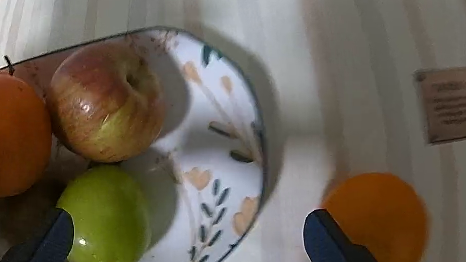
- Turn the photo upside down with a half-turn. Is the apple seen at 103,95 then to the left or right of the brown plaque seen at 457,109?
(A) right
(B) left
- (A)
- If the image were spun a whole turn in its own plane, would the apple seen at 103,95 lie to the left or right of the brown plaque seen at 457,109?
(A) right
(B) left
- (B)
